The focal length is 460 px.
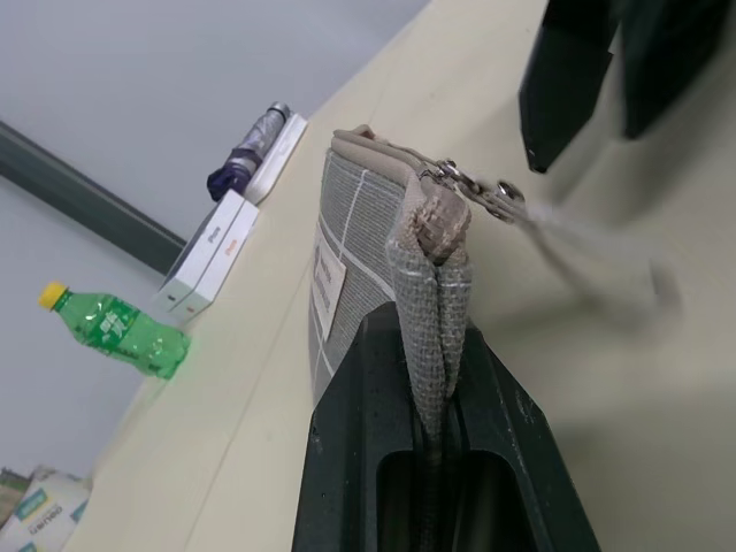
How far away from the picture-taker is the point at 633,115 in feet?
0.410

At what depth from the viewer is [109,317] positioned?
1.524 ft

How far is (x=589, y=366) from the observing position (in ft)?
0.377

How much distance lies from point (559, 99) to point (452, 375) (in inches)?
4.79

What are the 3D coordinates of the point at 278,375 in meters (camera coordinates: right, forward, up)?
(-0.055, 0.281, -0.060)

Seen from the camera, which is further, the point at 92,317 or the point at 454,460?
the point at 92,317

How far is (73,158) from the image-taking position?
85.9cm

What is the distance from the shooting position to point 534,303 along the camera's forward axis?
14.5 centimetres

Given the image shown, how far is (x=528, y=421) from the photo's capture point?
61mm

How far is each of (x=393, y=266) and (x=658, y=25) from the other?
108mm

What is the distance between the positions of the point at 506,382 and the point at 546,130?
11.2 centimetres

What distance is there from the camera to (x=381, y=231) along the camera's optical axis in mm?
116

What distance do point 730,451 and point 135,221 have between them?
949 mm

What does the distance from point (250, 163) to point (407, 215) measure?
0.643 m

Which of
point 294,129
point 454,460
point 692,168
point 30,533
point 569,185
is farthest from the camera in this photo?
point 294,129

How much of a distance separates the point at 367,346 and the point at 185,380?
0.425 metres

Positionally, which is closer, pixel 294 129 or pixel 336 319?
pixel 336 319

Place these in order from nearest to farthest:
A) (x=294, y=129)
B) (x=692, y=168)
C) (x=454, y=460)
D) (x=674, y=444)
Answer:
1. (x=454, y=460)
2. (x=674, y=444)
3. (x=692, y=168)
4. (x=294, y=129)

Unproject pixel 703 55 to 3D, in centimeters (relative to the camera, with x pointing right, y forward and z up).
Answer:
(9.2, 12.2, 6.1)

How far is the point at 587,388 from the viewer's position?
4.39 inches

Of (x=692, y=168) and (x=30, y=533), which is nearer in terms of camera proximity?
(x=692, y=168)

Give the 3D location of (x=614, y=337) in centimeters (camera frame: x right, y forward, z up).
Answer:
(6.3, 11.4, -1.5)

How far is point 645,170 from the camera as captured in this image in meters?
0.140
